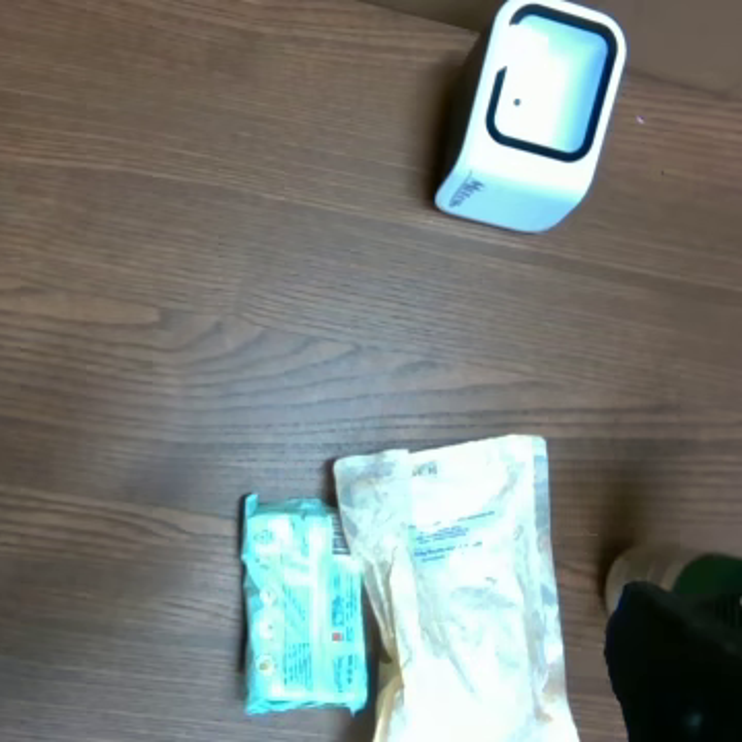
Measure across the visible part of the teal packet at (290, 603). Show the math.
Physical size ≈ 6.7 cm
Endpoints: (245, 605), (358, 602)
Size in the image = √((358 − 245)² + (605 − 602)²) = 113 px
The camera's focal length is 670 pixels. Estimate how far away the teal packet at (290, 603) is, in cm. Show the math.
Distance = focal length × physical size / size in the image = 670 × 6.7 / 113 = 39.7 cm
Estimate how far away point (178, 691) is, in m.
0.399
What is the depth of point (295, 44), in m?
0.475
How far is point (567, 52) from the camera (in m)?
0.414
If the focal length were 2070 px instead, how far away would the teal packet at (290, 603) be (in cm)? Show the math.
Distance = focal length × physical size / size in the image = 2070 × 6.7 / 113 = 122.7 cm
